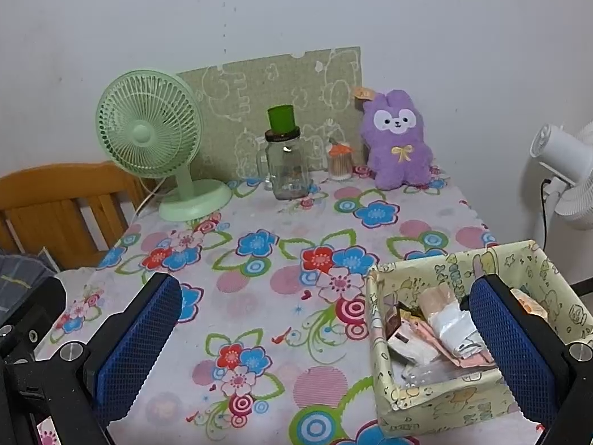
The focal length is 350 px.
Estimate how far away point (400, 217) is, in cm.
60.5
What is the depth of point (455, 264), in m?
0.34
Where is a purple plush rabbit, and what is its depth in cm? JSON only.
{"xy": [398, 141], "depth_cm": 69.6}
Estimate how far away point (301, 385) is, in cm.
32.2
